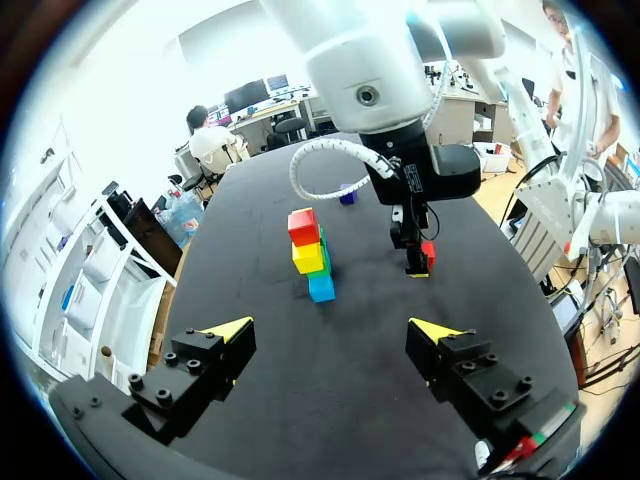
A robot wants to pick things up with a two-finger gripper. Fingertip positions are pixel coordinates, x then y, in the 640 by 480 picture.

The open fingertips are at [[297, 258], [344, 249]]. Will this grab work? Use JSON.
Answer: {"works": false, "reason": "slips"}

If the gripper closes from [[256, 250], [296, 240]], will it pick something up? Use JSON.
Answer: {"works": false, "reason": "finger_hits_object"}

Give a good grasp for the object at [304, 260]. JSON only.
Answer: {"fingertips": [[285, 246], [329, 238]]}

